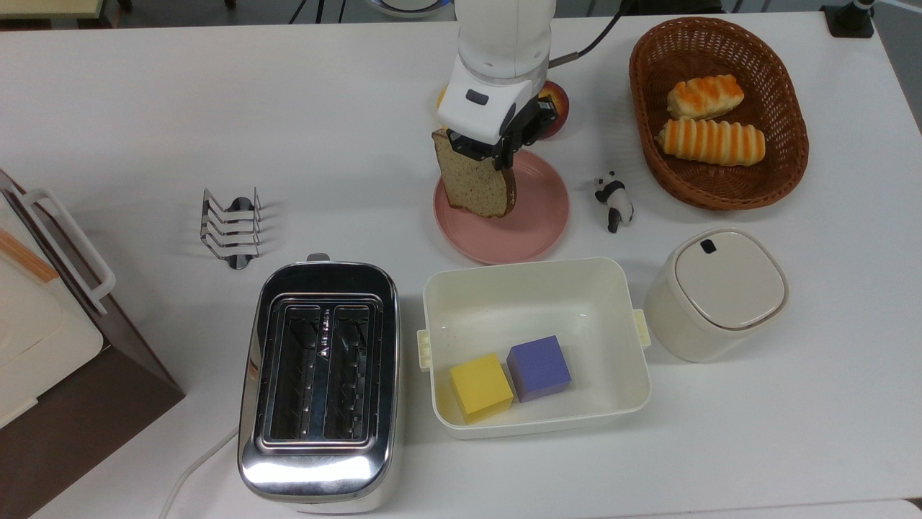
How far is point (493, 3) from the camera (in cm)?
50.6
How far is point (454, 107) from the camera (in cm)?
60.5
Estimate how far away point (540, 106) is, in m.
0.728
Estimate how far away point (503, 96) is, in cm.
59.8
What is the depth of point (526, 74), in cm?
59.1
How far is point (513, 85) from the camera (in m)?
0.597
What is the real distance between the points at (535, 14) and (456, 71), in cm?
11.0
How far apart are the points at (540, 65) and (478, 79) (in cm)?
5.9
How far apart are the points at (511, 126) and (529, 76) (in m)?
0.086
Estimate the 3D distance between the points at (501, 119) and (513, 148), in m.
0.176
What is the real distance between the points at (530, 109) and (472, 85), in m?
0.089
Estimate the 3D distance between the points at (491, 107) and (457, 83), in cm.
4.1
